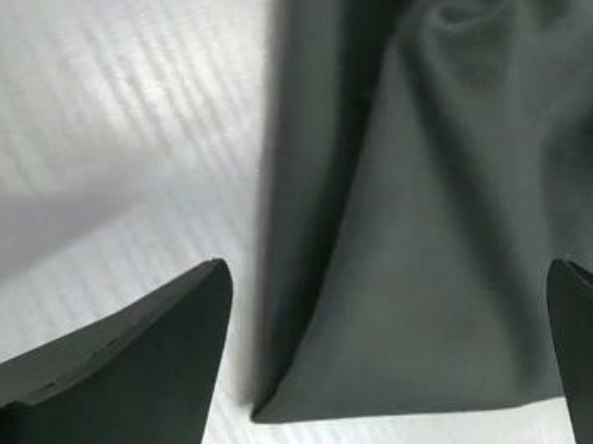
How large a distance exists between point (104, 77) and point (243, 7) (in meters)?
0.04

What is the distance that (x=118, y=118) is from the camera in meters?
0.17

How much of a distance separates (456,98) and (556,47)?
0.04 metres

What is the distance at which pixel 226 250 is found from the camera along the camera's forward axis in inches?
7.55

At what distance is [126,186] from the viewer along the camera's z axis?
0.17 m

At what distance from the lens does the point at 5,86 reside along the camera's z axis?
155 mm

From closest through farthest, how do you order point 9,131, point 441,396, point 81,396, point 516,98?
1. point 81,396
2. point 9,131
3. point 516,98
4. point 441,396

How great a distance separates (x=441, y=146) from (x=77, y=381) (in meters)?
0.13

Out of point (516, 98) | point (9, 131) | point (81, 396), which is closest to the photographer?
point (81, 396)

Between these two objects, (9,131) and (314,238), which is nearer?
(9,131)

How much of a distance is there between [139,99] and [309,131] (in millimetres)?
49

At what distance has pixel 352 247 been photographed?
7.33 inches

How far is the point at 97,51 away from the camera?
0.16 metres

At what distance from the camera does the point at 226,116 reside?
183mm

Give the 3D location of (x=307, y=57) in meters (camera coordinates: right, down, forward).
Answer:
(0.003, -0.047, 0.188)

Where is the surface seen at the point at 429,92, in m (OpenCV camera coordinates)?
(0.037, -0.036, 0.179)

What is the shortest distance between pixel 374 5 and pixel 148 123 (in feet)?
0.24

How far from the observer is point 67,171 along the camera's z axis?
16.5 centimetres

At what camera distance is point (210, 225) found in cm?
18.7

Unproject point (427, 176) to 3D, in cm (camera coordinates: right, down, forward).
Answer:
(3.8, -1.3, 18.7)

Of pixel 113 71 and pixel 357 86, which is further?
pixel 357 86

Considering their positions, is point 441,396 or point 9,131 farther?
point 441,396

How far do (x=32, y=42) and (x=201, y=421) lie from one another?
0.300 ft
